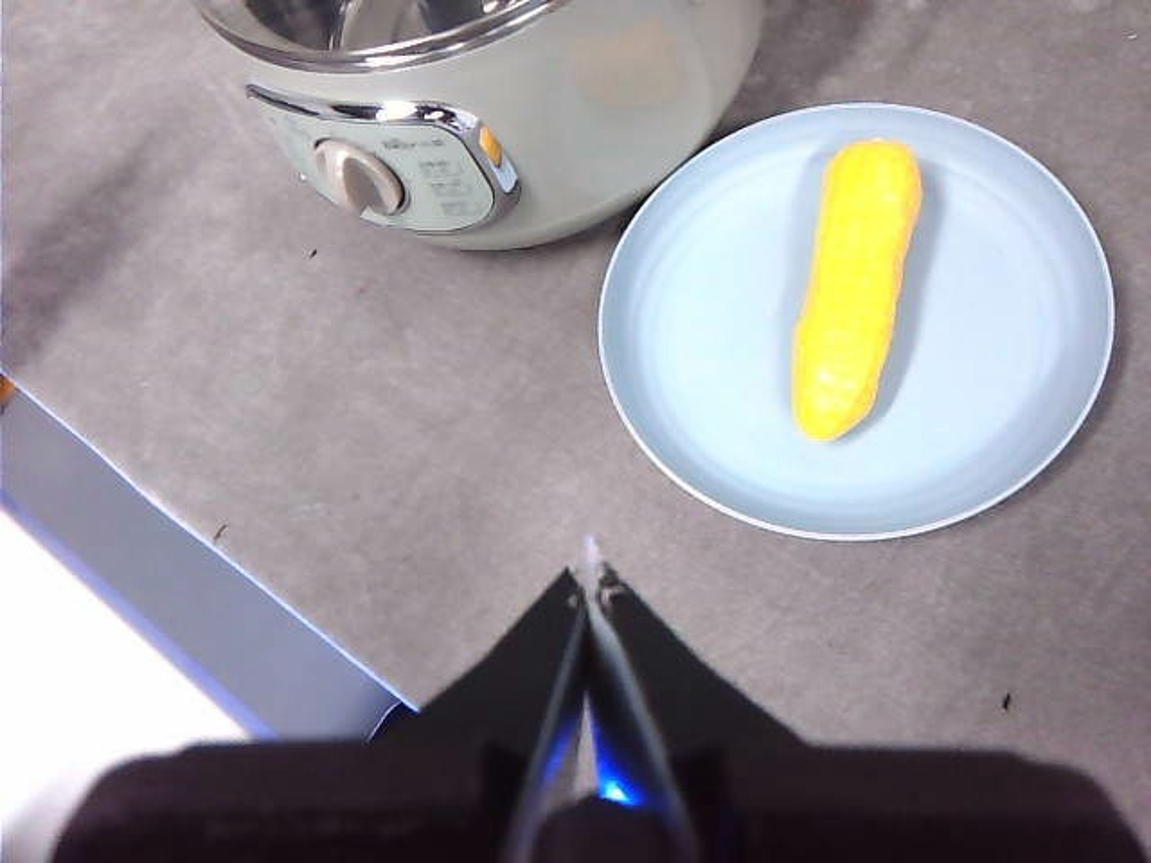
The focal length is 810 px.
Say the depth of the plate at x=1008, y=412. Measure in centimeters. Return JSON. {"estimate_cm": 32.0}
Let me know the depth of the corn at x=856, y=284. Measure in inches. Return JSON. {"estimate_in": 12.6}
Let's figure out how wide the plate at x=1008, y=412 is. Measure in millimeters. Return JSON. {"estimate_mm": 199}
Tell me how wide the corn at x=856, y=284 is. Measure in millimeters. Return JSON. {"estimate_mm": 35}
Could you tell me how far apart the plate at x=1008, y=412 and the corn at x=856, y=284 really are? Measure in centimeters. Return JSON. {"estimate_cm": 7.8}
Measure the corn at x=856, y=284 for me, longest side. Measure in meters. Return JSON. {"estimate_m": 0.127}
